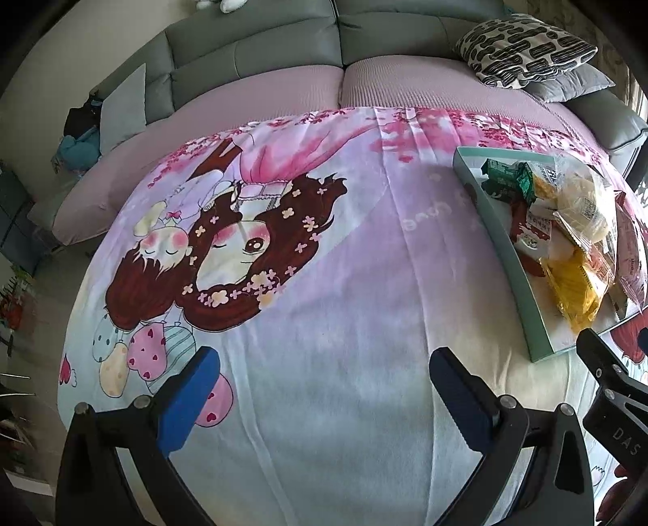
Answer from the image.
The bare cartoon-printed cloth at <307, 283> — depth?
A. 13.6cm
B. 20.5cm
B
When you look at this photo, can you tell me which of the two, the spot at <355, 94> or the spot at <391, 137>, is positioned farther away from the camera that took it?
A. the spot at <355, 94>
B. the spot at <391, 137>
A
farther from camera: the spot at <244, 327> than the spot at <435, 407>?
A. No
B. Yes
B
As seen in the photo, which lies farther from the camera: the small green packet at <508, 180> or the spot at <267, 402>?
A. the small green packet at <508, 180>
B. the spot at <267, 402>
A
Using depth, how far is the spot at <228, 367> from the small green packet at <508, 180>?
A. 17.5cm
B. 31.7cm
B
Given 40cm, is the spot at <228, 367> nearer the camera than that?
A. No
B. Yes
B
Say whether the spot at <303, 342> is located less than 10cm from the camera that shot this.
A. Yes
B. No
B
